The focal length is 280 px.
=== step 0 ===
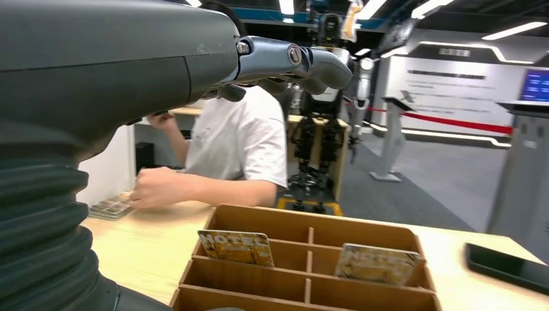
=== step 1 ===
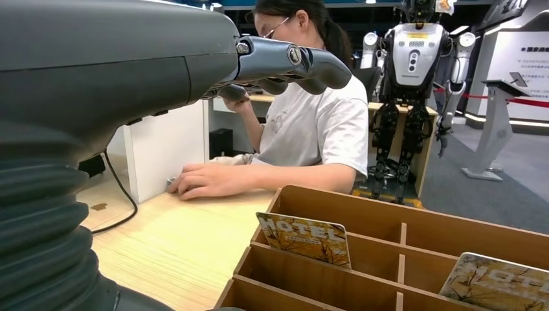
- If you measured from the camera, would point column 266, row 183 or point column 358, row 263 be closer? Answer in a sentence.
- Point column 358, row 263 is in front.
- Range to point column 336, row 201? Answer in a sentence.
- The depth is 0.7 feet.
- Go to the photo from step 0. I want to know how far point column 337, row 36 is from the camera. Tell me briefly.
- Estimated at 5.7 feet.
